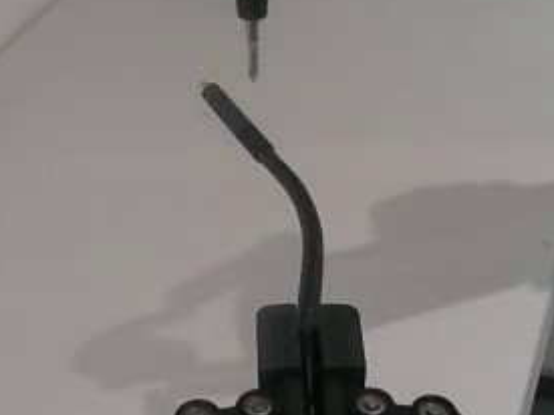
<question>Distance, the spot at (9, 264) to the spot at (333, 17)? Measure in inches. Number only.</question>
<answer>11.5</answer>
<question>Camera-wise, the spot at (333, 17) or the spot at (35, 272), which is closer?</question>
<answer>spot at (35, 272)</answer>
<question>Could you estimate how far the spot at (154, 172) is from the camera? Measure in inches. Number only.</question>
<answer>19.2</answer>
<question>Can you tell how far the spot at (51, 212) is from the camera? Measure in inches. Number only.</question>
<answer>18.9</answer>
<question>How far away does the spot at (1, 85) sit from the point where this was shot? Measure in inches. Number only.</question>
<answer>25.5</answer>
<question>Estimate the camera's range to the spot at (9, 264). Measure in inches. Number only.</question>
<answer>17.6</answer>
